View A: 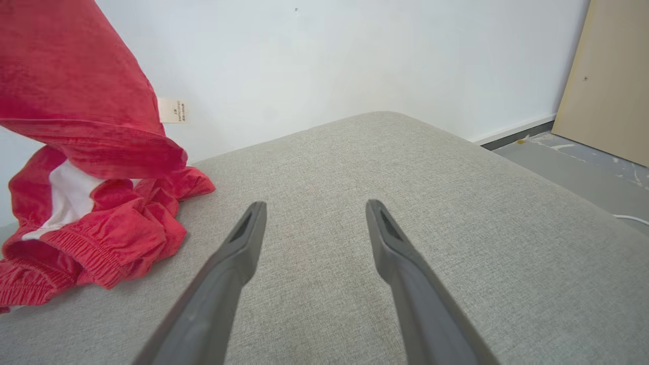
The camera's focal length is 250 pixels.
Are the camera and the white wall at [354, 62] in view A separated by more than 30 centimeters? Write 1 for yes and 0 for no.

1

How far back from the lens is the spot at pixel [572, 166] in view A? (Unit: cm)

71.7 centimeters

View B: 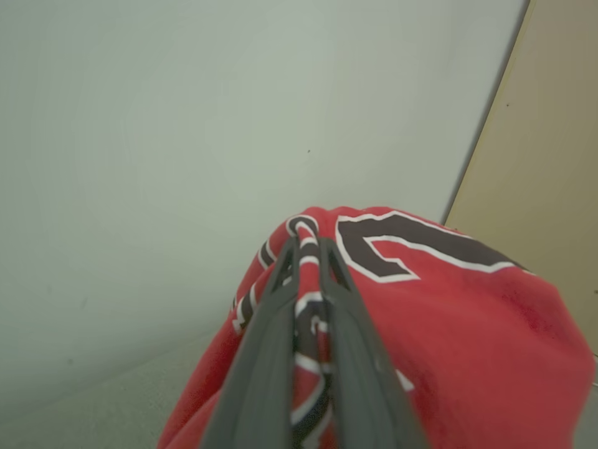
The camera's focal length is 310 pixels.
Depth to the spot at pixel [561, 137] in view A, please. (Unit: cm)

85.0 centimeters

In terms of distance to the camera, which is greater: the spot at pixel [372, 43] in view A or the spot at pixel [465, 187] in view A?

the spot at pixel [372, 43] in view A

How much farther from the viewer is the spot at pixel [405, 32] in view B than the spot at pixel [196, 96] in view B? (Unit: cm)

26.6 centimeters

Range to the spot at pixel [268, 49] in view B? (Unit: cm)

47.7 centimeters

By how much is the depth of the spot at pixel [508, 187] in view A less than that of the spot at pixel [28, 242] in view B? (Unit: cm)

9.3 centimeters

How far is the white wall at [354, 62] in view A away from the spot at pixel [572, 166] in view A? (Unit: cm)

72.4 centimeters

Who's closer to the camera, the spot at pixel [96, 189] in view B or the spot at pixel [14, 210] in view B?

the spot at pixel [14, 210] in view B

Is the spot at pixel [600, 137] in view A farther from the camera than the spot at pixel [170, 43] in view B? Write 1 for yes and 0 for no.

1

